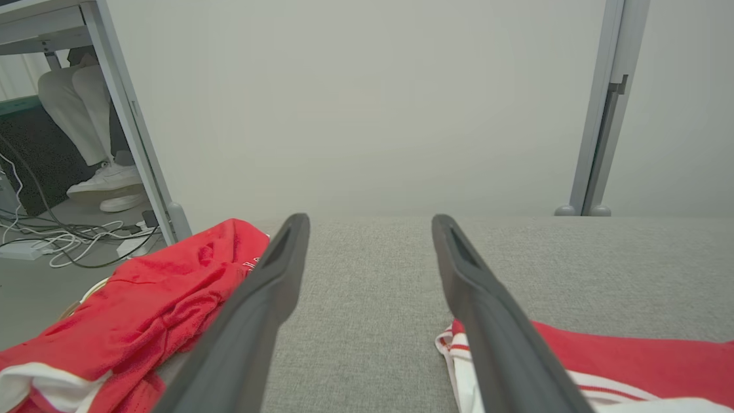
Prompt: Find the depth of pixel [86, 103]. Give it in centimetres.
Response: about 145.8cm

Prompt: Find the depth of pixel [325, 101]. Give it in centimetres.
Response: about 66.3cm

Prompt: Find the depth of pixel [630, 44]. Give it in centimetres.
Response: about 51.5cm

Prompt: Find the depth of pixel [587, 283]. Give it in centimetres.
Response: about 26.9cm

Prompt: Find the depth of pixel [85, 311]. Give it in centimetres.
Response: about 27.5cm

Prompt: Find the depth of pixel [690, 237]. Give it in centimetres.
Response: about 32.0cm

